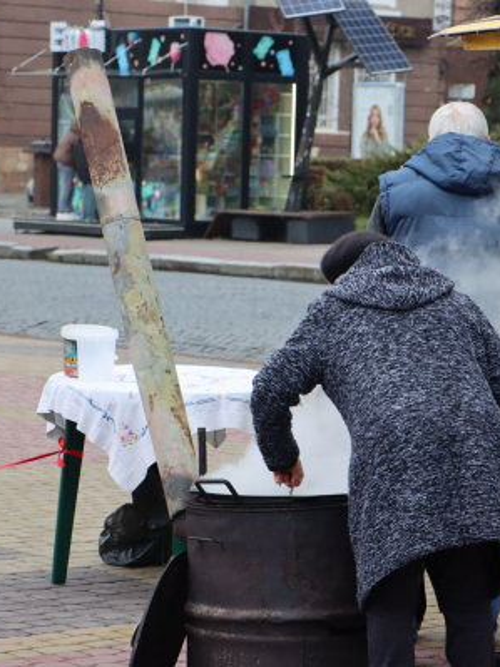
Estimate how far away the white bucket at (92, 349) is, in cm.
1040.3
